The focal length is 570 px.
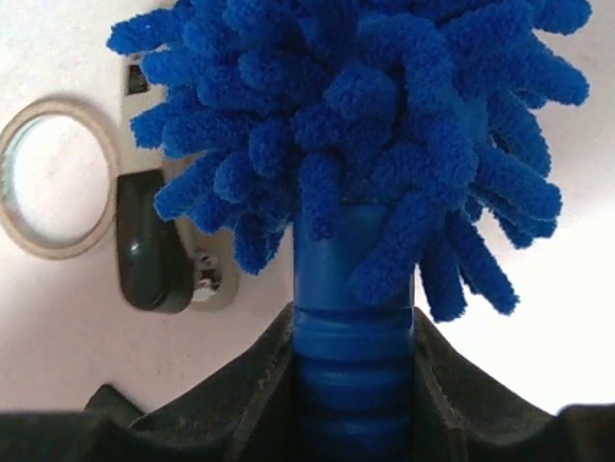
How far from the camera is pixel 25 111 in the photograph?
34.4 cm

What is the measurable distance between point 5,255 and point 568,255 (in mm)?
327

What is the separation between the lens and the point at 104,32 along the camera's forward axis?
13.13 inches

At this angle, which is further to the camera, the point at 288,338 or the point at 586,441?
the point at 288,338

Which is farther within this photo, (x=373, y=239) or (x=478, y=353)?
(x=478, y=353)

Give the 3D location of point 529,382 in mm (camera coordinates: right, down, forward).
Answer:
(105, 72, 258)

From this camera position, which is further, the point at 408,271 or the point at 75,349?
the point at 75,349

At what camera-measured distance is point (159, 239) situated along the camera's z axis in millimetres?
262

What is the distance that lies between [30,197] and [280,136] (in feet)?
0.989

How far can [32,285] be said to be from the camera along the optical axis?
35.9 centimetres

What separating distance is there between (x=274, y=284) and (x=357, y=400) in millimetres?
199

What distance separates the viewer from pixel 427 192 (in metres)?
0.099

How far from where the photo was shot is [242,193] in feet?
0.343

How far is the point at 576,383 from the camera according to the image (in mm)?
251

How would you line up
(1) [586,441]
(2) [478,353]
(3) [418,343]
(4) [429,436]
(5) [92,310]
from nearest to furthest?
(1) [586,441]
(4) [429,436]
(3) [418,343]
(2) [478,353]
(5) [92,310]

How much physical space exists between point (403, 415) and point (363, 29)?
0.072 metres

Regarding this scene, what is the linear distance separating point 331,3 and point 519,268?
0.197m

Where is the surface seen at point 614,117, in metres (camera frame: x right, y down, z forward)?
(0.137, -0.051, 0.241)

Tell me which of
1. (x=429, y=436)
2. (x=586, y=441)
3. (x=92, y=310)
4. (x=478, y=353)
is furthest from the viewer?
(x=92, y=310)

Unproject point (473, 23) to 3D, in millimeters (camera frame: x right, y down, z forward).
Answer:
(28, -35, 95)

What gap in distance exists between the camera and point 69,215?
346 millimetres

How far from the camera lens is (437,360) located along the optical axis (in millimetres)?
101

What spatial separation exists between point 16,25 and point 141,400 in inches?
9.27
